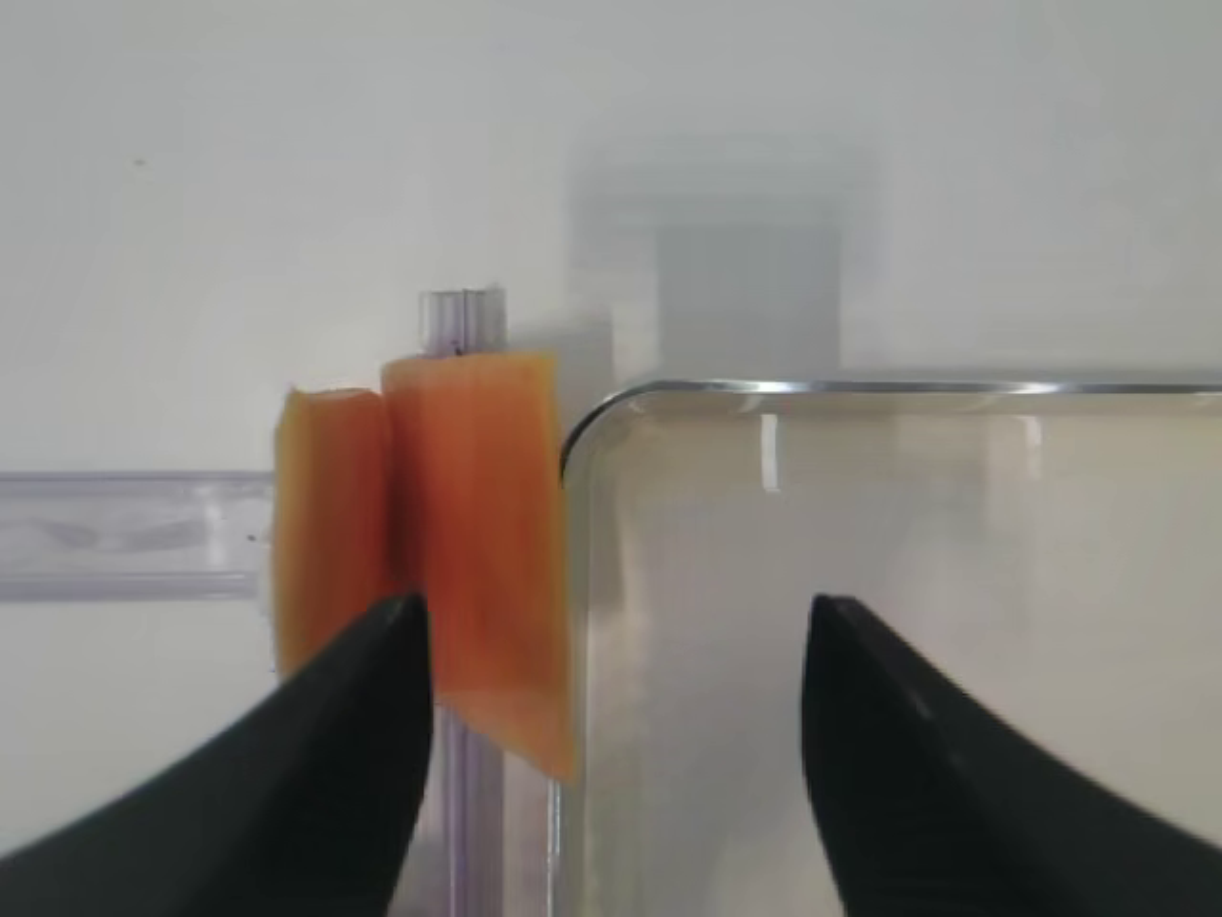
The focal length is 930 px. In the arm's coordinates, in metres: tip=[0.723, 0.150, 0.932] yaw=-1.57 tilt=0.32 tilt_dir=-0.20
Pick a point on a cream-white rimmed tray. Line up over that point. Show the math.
Cream-white rimmed tray: at (629, 405)
Spot straight below the gripper: (580, 490)
Error right in the image ≈ 0.014 m
Error up in the image ≈ 0.023 m
Image right, in the arm's axes = (cos(yaw), sin(yaw)) = (cos(-1.57), sin(-1.57)) = (0.001, -1.000)
Image up, in the arm's axes = (-sin(yaw), cos(yaw)) = (1.000, 0.001)
Move = error right * image right + error up * image up = 0.014 * (0.001, -1.000) + 0.023 * (1.000, 0.001) = (0.023, -0.014) m
Target = tip + move = (0.723, 0.150) + (0.023, -0.014) = (0.746, 0.136) m
Distance to move = sqrt(0.023^2 + (-0.014)^2) = 0.027 m
Lined up before the move (within 0.02 m)? 0.027 >= 0.02, so no
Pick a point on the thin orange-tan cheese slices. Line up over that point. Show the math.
Thin orange-tan cheese slices: at (424, 545)
Spot straight below the gripper: (580, 490)
Error right in the image ≈ -0.038 m
Error up in the image ≈ -0.007 m
Image right, in the arm's axes = (cos(yaw), sin(yaw)) = (cos(-1.57), sin(-1.57)) = (0.001, -1.000)
Image up, in the arm's axes = (-sin(yaw), cos(yaw)) = (1.000, 0.001)
Move = error right * image right + error up * image up = -0.038 * (0.001, -1.000) + (-0.007) * (1.000, 0.001) = (-0.007, 0.038) m
Target = tip + move = (0.723, 0.150) + (-0.007, 0.038) = (0.716, 0.188) m
Distance to move = sqrt((-0.007)^2 + 0.038^2) = 0.039 m
Lined up before the move (within 0.02 m)? 0.039 >= 0.02, so no
